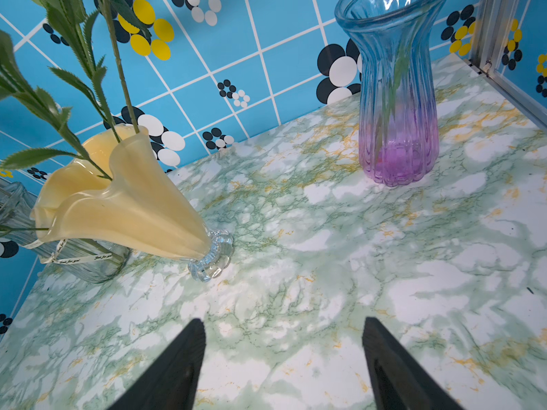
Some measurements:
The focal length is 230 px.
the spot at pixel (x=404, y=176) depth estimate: 32.2 centimeters.
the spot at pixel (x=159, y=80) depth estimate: 47.5 centimeters.
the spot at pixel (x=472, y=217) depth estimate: 27.9 centimeters.
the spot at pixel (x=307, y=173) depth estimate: 42.7 centimeters.
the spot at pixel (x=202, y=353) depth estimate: 9.4 centimeters.
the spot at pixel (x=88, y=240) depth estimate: 44.3 centimeters.
